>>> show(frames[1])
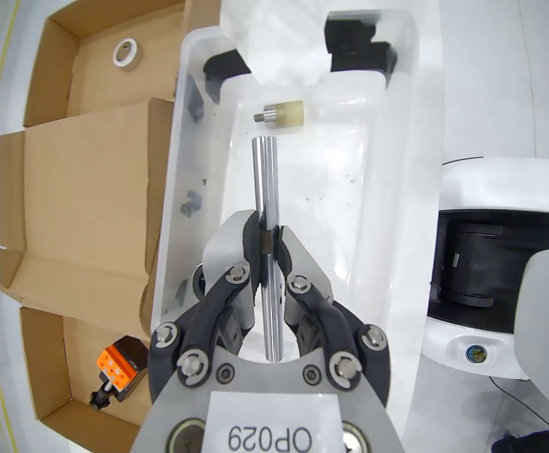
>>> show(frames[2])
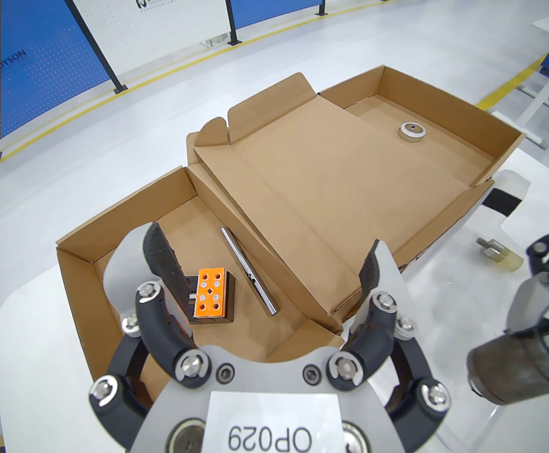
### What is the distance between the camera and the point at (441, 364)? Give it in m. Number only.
0.223

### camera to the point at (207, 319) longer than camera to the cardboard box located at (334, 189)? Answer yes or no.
No.

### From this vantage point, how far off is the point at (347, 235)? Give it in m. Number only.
0.254

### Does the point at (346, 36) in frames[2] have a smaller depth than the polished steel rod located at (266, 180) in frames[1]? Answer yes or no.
No.

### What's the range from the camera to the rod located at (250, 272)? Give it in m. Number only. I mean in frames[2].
0.285

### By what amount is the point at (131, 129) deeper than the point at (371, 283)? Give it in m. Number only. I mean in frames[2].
1.635

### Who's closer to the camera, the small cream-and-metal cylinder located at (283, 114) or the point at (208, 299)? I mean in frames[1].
point at (208, 299)

